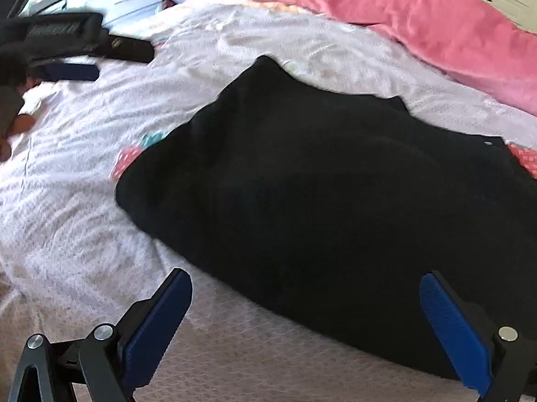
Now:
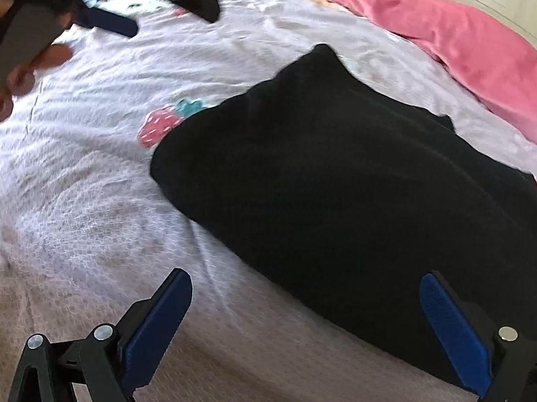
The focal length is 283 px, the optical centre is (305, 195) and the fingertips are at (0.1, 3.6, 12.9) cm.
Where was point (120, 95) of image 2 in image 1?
[95, 139]
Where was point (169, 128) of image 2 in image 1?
[130, 162]
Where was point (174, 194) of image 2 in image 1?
[136, 218]
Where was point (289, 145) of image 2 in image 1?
[239, 159]
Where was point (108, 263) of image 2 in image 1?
[93, 280]
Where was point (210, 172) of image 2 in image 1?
[164, 195]
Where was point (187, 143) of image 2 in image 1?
[142, 172]
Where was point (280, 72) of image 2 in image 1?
[222, 92]
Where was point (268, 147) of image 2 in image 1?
[219, 164]
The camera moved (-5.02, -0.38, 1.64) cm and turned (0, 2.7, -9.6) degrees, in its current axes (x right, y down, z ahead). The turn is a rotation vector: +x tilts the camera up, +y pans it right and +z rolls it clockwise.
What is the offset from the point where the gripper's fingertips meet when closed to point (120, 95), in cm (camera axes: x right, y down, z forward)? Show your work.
Same point in image 1: (95, 139)
Lens distortion: too large to triangulate
Depth: about 20.7 cm
Right of the camera: about -17.1 cm
Down from the camera: about -9.2 cm
Offset = (right, down, depth) - fingertips = (-17.1, -9.2, 20.7) - (0.1, 3.6, 12.9) = (-17.2, -12.8, 7.8) cm
Would the fingertips close on that exact spot? no
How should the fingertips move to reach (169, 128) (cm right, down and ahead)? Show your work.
Same point in image 1: (130, 162)
Lens distortion: too large to triangulate
Depth: about 19.5 cm
Right of the camera: about -10.5 cm
Down from the camera: about -5.1 cm
Offset = (right, down, depth) - fingertips = (-10.5, -5.1, 19.5) - (0.1, 3.6, 12.9) = (-10.6, -8.7, 6.6) cm
Would the fingertips close on that exact spot? no
